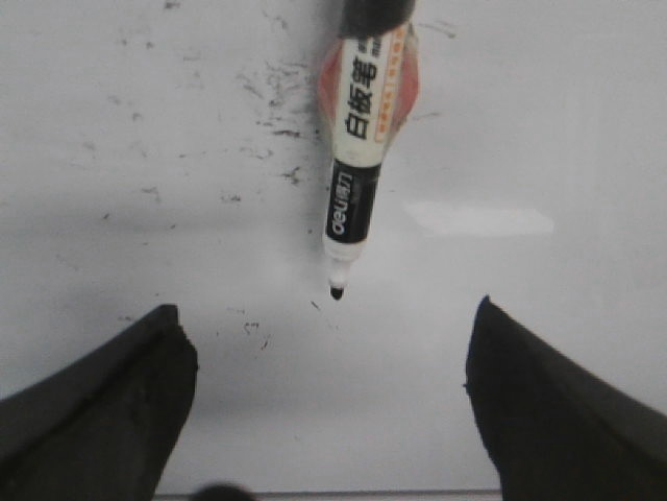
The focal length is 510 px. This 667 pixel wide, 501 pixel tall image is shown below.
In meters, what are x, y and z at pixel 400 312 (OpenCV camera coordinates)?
(0.029, 0.037, 0.222)

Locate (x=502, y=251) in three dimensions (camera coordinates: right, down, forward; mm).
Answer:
(66, 9, 201)

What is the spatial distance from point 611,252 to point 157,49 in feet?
0.588

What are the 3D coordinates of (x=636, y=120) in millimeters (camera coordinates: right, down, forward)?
(98, -35, 168)

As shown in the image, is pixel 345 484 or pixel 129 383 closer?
pixel 129 383

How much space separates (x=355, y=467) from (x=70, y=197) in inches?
8.58

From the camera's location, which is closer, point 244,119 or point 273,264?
point 244,119

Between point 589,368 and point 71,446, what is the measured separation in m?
0.239

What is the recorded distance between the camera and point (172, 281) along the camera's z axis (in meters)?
0.208

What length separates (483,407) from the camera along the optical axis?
0.343 ft

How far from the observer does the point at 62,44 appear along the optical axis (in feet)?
0.494

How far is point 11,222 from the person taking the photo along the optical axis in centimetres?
19.0

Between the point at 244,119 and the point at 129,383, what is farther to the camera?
the point at 244,119

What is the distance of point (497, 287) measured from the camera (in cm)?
21.3

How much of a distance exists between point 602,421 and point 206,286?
165mm

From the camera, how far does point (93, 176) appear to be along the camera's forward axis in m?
0.178

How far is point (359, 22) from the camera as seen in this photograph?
12.3cm

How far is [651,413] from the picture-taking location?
0.073 meters

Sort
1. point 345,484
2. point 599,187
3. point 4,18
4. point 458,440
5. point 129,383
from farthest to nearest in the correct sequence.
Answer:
point 345,484, point 458,440, point 599,187, point 4,18, point 129,383

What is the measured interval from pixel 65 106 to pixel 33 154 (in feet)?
0.076

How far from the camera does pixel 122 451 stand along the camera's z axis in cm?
8.1

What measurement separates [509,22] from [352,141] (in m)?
0.058

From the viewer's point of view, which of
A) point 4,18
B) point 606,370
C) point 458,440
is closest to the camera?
point 4,18
